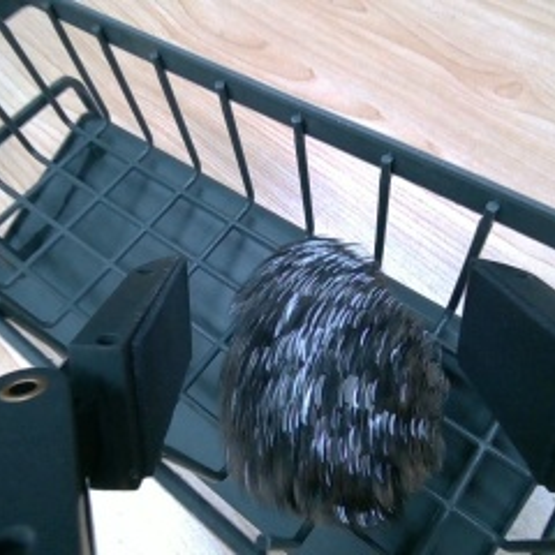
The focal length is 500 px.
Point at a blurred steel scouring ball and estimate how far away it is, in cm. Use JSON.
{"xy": [329, 382], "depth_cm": 10.0}
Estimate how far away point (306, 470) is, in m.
0.10
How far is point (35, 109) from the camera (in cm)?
20.8
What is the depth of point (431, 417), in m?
0.10
